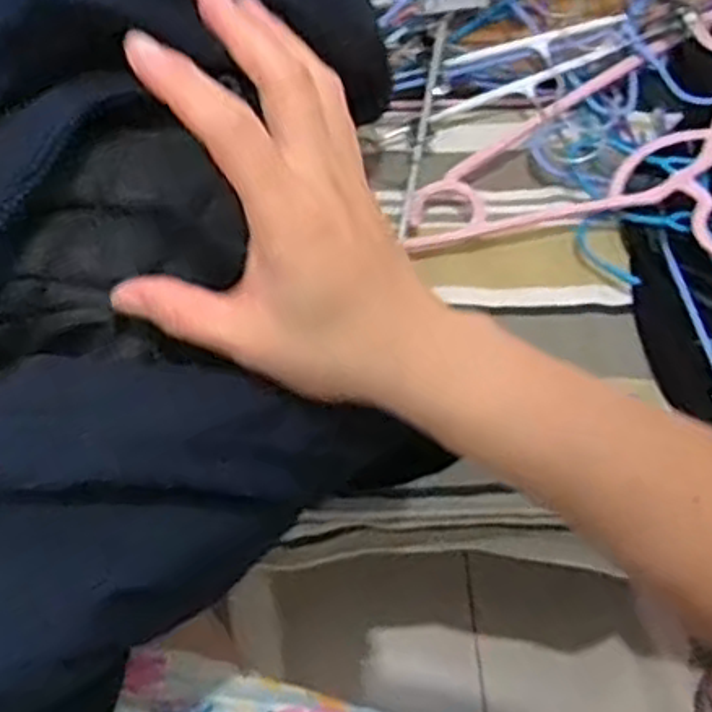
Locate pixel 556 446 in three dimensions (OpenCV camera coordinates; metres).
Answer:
(0.075, 0.032, 0.358)

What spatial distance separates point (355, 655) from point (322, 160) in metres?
0.754

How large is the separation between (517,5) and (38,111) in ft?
1.808

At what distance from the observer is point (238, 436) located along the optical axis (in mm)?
350

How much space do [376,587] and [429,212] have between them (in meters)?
0.459

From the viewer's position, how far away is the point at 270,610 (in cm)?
96.0

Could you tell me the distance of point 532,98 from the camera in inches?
29.30

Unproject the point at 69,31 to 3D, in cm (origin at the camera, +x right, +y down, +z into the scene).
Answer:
(-12.4, -14.1, 37.3)

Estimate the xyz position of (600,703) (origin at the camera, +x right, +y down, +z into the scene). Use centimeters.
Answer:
(23.9, 33.8, 96.7)

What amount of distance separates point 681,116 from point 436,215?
0.243 meters

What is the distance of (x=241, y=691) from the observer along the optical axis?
521mm

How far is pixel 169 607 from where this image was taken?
36.5cm

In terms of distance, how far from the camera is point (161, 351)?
36.4 centimetres

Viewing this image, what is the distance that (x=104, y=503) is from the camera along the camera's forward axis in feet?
1.093

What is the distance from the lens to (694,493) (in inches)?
14.29

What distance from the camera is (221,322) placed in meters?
0.338

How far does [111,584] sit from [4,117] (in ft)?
0.627
